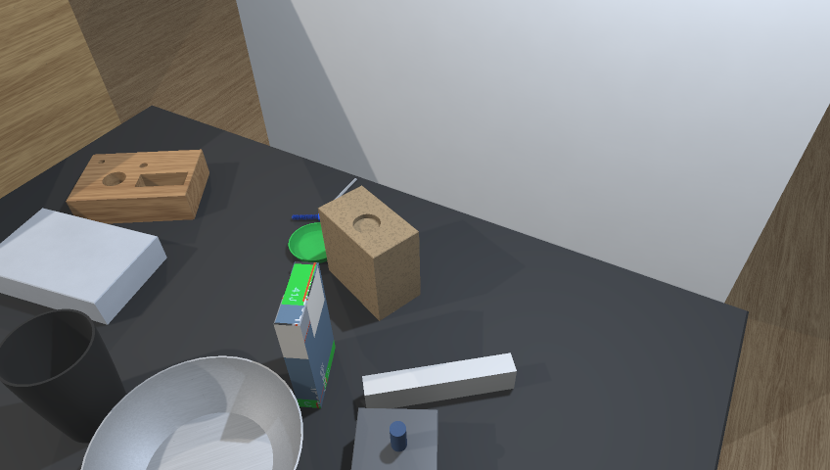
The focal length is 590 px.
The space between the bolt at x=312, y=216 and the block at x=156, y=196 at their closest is 100 mm.
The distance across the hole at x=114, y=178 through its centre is 23 mm.
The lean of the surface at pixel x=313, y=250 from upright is 90 deg.
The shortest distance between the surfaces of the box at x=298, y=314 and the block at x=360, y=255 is 43 mm.
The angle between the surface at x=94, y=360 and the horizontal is 87 deg.
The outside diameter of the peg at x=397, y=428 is 10 mm.
